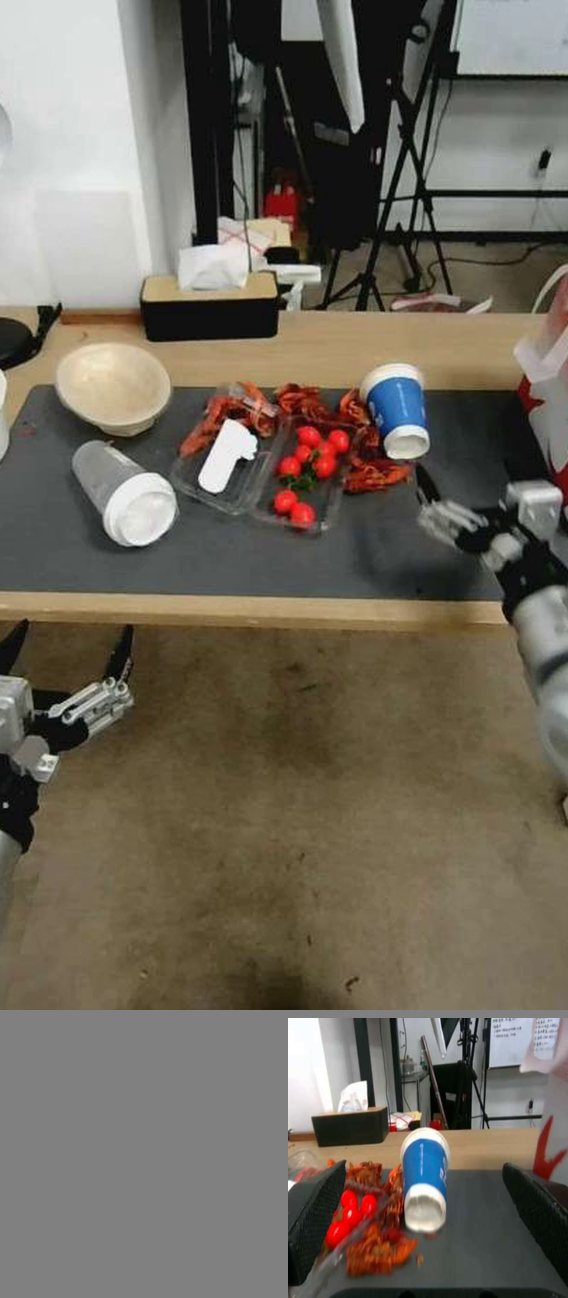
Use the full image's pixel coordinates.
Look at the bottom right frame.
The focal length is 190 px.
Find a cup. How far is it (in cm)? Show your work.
Pixel: (425, 1177)
Edge pixels: (402, 1179), (446, 1179)
Apparent span = 446 - 402 = 44 px
True span ~ 6.6 cm
Distance from the camera = focal length * true span / apparent span = 190 * 6.6 / 44 = 28.5 cm
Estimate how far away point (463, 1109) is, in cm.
197.6
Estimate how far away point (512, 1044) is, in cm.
196.5
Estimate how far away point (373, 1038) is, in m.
1.08
